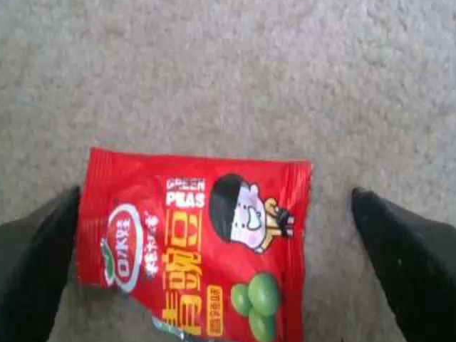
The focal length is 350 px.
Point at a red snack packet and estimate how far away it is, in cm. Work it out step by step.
Pixel: (197, 236)
Edge pixels: (76, 259), (303, 273)
Apparent size = sqrt((303 - 76)^2 + (273 - 259)^2) = 227 px
Actual size ≈ 7.8 cm
Distance = focal length * actual size / apparent size = 350 * 7.8 / 227 = 12.0 cm
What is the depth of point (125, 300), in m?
0.12
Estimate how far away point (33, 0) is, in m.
0.13
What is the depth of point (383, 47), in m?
0.13
